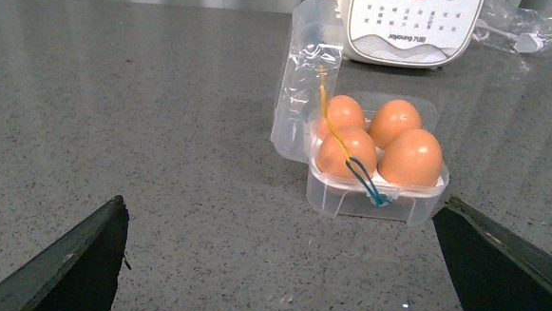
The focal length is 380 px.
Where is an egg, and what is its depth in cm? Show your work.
Location: (411, 161)
Edges: (410, 130), (410, 184)
Size in the image = 184 − 130 = 54 px
Real size ≈ 4.0 cm
Depth = focal length × real size / size in the image = 380 × 4.0 / 54 = 28.1 cm
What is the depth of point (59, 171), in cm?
32.0
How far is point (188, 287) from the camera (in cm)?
23.3
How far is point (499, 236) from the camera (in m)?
0.082
